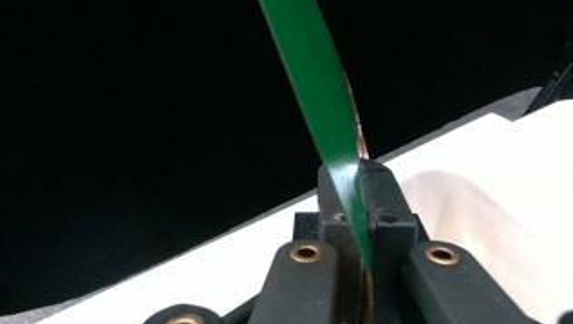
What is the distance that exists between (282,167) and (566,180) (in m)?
0.815

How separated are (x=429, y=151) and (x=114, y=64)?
2.268 ft

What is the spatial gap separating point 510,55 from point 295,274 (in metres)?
1.309

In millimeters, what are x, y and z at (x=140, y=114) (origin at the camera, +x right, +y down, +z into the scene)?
(-326, -105, 902)

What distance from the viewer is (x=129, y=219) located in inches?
41.82

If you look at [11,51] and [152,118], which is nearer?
[11,51]

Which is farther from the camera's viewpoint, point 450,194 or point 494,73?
point 494,73

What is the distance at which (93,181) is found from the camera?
3.178 feet

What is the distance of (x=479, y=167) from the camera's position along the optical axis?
349 millimetres

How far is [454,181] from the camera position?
0.224 metres

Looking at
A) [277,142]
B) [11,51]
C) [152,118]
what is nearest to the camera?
[11,51]

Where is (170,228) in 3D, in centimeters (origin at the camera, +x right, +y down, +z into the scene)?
(-31.8, 18.6, 111.3)

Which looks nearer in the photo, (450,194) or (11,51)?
(450,194)

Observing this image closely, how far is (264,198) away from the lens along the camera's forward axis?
1.133 meters

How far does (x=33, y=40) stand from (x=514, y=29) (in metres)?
1.191

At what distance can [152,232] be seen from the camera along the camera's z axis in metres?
1.105

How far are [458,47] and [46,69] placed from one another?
1.012 meters

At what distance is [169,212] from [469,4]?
978 millimetres

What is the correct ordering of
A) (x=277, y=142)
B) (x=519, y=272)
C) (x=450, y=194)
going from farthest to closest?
(x=277, y=142), (x=450, y=194), (x=519, y=272)

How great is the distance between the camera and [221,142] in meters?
0.992

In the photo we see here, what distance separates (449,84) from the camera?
1146mm

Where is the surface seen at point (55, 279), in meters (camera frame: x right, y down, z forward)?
(-0.634, 0.323, 1.118)

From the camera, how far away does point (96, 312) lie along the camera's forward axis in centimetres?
34.6
